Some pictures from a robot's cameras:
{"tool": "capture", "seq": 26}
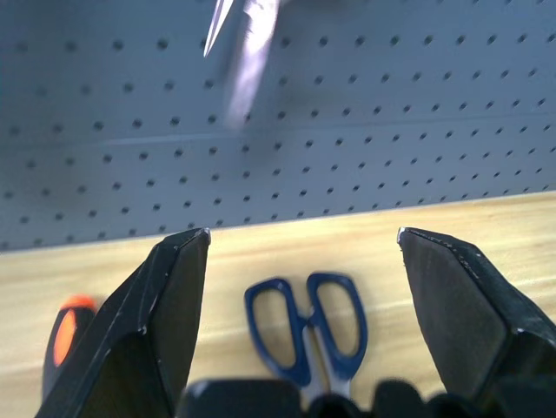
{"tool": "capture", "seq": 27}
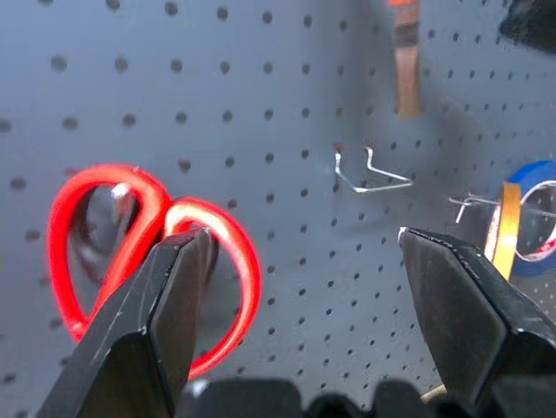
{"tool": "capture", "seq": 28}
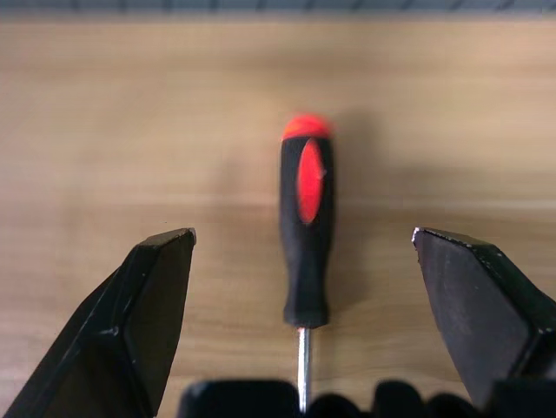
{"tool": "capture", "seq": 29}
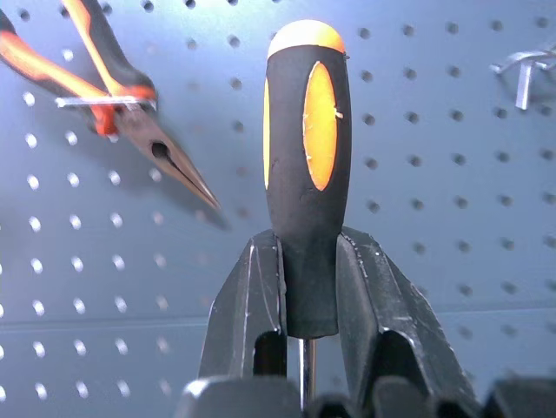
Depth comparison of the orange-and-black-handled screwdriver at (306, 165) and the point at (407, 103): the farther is the point at (407, 103).
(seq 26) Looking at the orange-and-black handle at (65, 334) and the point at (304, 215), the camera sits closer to the orange-and-black handle at (65, 334).
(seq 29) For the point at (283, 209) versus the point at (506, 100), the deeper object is the point at (506, 100).
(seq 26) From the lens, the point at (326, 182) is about 28.8 cm away.
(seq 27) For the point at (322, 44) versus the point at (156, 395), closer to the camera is the point at (156, 395).
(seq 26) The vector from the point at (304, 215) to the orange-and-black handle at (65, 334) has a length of 19.8 cm.
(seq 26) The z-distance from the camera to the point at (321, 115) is 24.4 cm.
